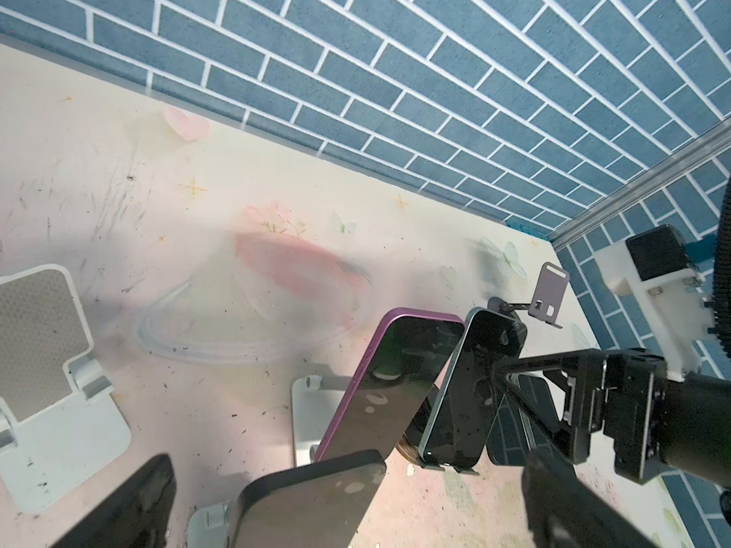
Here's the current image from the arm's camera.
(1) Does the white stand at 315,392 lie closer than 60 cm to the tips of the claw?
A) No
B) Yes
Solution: B)
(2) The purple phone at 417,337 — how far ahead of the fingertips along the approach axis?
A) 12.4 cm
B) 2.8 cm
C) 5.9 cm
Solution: A)
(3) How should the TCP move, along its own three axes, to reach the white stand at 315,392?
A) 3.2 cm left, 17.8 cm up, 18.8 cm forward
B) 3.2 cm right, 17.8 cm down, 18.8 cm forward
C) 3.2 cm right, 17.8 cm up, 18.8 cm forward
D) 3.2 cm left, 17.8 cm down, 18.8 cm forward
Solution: D)
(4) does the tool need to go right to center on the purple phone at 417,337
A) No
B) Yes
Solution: B)
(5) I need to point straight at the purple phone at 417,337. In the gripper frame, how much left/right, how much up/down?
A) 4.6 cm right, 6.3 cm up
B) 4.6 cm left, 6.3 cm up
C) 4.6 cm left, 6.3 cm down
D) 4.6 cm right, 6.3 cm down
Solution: D)
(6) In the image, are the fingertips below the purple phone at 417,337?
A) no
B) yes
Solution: B)
